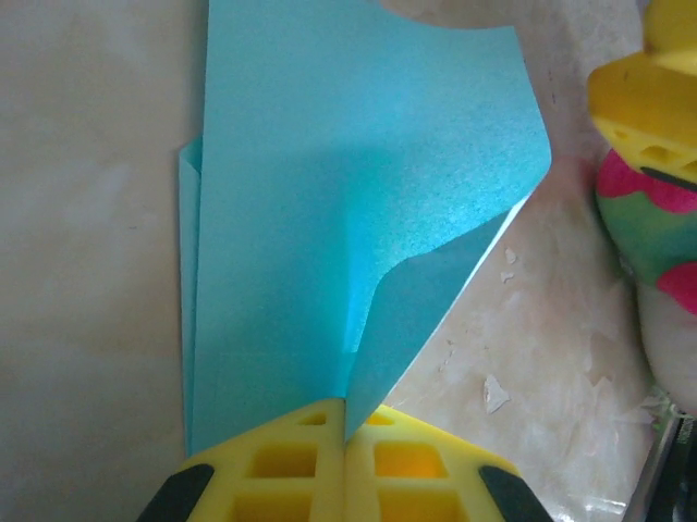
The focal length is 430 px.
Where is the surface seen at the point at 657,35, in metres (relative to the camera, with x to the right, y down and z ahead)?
(0.072, -0.052, 0.097)

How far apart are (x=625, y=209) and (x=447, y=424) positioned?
17.7 centimetres

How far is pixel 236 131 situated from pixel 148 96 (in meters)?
0.020

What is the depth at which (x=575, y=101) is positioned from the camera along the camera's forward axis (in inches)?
10.44

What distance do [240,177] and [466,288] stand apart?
0.297 feet

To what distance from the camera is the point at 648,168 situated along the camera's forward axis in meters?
0.142

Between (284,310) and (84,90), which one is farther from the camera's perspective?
(284,310)

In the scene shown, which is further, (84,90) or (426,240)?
(426,240)

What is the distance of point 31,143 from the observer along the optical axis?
0.071 meters

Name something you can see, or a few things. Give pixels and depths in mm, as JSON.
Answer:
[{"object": "paper", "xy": [349, 196], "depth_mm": 117}]

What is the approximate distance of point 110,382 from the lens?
74 mm

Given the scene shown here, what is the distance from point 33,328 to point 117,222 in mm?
23

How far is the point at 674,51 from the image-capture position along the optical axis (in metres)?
0.094

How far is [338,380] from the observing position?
10.4 cm

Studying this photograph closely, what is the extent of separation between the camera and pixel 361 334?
0.111m

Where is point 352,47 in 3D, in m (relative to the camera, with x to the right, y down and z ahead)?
(0.003, -0.066, 0.129)

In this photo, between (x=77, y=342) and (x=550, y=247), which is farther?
(x=550, y=247)

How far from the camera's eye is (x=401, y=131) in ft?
0.437
